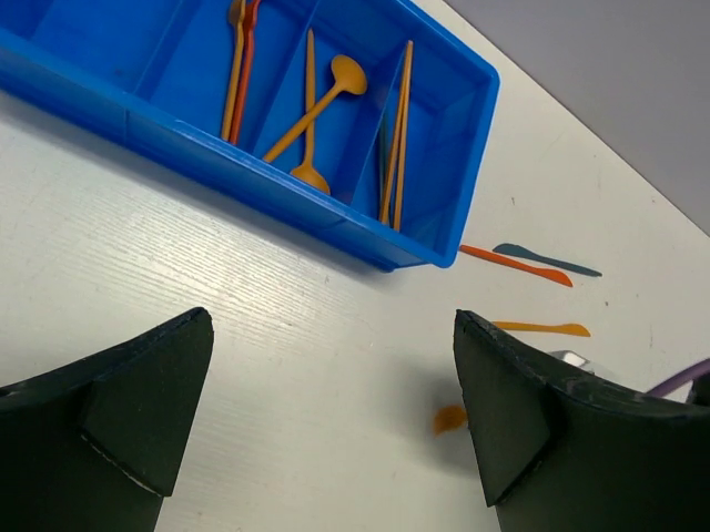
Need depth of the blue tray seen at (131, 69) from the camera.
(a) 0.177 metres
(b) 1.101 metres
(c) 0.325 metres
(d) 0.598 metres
c
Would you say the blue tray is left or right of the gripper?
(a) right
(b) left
b
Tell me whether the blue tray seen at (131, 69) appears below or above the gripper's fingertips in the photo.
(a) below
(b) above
b
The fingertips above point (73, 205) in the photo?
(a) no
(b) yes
a
